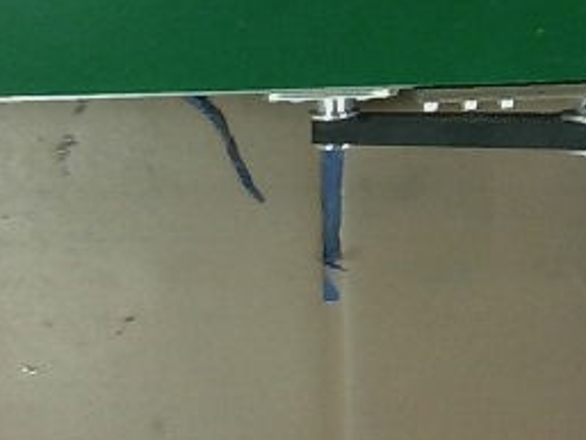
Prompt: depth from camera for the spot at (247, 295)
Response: Depth: 48.7 cm.

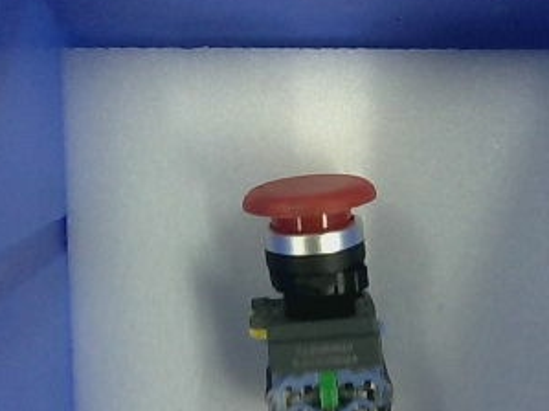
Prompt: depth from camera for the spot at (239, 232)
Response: Depth: 27.2 cm.

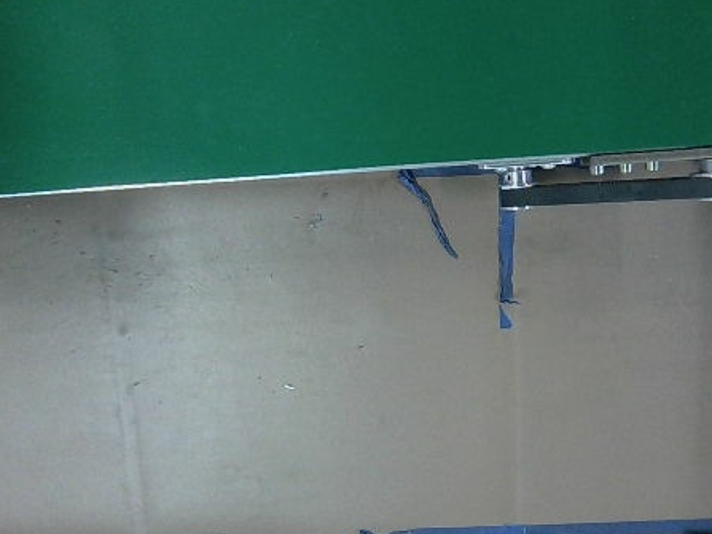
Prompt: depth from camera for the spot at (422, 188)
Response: Depth: 45.3 cm.

